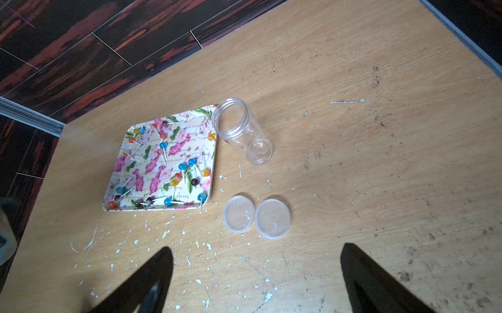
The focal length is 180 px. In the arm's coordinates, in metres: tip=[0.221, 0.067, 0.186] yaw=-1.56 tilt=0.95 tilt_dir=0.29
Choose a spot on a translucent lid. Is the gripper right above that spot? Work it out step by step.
Translucent lid: pixel (272, 220)
Spot straight below the gripper: (301, 247)
Offset right in the image ≈ -0.040 m
Offset up in the image ≈ 0.035 m
Image right, in the arm's axes = (cos(yaw), sin(yaw)) = (cos(-1.56), sin(-1.56)) = (0.011, -1.000)
Image up, in the arm's axes = (-sin(yaw), cos(yaw)) = (1.000, 0.011)
Move = offset right * image right + offset up * image up = -0.040 * (0.011, -1.000) + 0.035 * (1.000, 0.011) = (0.035, 0.040) m
New position = tip + move = (0.221, 0.067) + (0.035, 0.040) = (0.256, 0.107) m
Distance to move = sqrt(0.035^2 + 0.040^2) = 0.053 m
Lined up (within 0.02 m)? 0.053 >= 0.02, so no
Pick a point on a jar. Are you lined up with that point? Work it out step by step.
Jar: pixel (232, 131)
Spot straight below the gripper: (301, 247)
Offset right in the image ≈ -0.057 m
Offset up in the image ≈ 0.125 m
Image right, in the arm's axes = (cos(yaw), sin(yaw)) = (cos(-1.56), sin(-1.56)) = (0.011, -1.000)
Image up, in the arm's axes = (-sin(yaw), cos(yaw)) = (1.000, 0.011)
Move = offset right * image right + offset up * image up = -0.057 * (0.011, -1.000) + 0.125 * (1.000, 0.011) = (0.124, 0.058) m
New position = tip + move = (0.221, 0.067) + (0.124, 0.058) = (0.345, 0.125) m
Distance to move = sqrt(0.124^2 + 0.058^2) = 0.137 m
Lined up (within 0.02 m)? 0.137 >= 0.02, so no
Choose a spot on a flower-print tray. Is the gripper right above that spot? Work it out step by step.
Flower-print tray: pixel (142, 170)
Spot straight below the gripper: (301, 247)
Offset right in the image ≈ -0.357 m
Offset up in the image ≈ 0.149 m
Image right, in the arm's axes = (cos(yaw), sin(yaw)) = (cos(-1.56), sin(-1.56)) = (0.011, -1.000)
Image up, in the arm's axes = (-sin(yaw), cos(yaw)) = (1.000, 0.011)
Move = offset right * image right + offset up * image up = -0.357 * (0.011, -1.000) + 0.149 * (1.000, 0.011) = (0.145, 0.359) m
New position = tip + move = (0.221, 0.067) + (0.145, 0.359) = (0.366, 0.426) m
Distance to move = sqrt(0.145^2 + 0.359^2) = 0.387 m
Lined up (within 0.02 m)? 0.387 >= 0.02, so no
